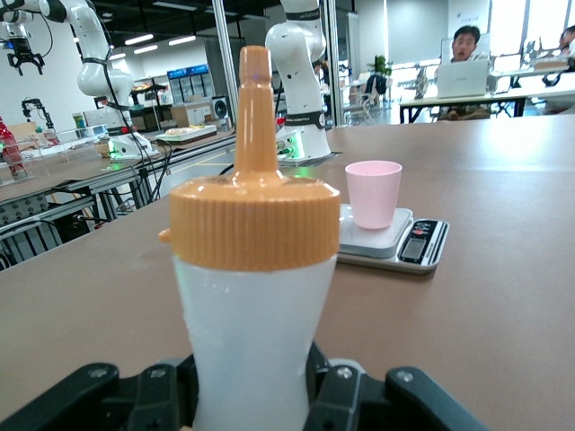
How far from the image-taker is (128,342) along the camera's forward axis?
1.247 feet

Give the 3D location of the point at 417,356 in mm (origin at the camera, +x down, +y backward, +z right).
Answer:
(126, -314, 116)

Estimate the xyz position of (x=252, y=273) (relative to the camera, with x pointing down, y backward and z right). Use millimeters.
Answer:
(14, -84, -9)

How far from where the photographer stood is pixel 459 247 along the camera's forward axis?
48.8 centimetres

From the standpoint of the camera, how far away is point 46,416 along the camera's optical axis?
86 mm

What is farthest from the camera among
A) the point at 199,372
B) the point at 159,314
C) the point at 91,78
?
the point at 91,78

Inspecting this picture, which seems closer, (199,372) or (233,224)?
(233,224)

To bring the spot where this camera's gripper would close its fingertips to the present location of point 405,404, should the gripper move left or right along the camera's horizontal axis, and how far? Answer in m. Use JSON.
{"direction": "right", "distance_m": 0.043}

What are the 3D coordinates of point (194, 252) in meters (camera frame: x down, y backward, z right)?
(0.009, -0.087, -0.024)

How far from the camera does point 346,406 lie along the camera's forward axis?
92 millimetres

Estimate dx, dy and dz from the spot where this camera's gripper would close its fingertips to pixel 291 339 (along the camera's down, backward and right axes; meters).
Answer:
(-0.026, 0.068, 0.011)

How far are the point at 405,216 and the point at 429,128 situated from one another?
103.8 centimetres

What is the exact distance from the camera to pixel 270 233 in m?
0.081

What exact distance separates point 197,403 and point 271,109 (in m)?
0.085

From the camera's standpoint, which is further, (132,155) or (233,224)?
(132,155)

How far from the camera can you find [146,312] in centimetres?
43.1

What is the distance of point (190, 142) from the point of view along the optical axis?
1.851 meters

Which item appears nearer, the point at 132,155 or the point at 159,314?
the point at 159,314

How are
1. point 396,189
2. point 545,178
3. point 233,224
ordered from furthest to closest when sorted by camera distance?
point 545,178, point 396,189, point 233,224

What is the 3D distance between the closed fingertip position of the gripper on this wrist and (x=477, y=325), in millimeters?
270

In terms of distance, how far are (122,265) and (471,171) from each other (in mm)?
767

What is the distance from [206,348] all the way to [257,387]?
1.8 centimetres

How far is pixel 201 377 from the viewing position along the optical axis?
112 mm

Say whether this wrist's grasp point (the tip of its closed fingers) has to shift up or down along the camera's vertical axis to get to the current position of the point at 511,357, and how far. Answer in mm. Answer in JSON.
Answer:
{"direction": "down", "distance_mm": 63}

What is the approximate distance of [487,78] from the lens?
2455 mm
